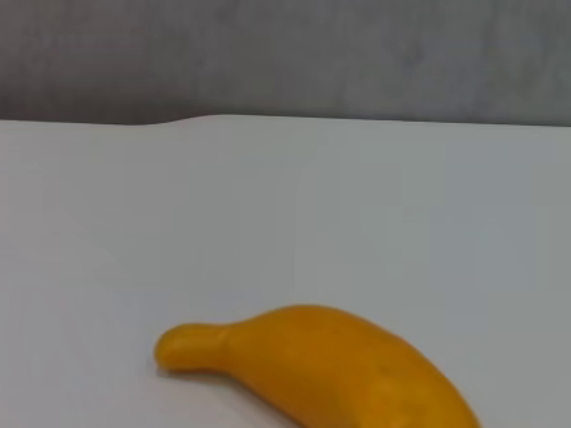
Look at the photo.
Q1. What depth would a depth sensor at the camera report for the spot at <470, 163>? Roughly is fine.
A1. 449 millimeters

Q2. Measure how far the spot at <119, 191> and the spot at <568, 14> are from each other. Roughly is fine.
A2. 280 millimeters

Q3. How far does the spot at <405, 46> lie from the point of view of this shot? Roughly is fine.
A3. 489 millimeters

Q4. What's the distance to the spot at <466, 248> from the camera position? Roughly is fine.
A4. 368 millimeters

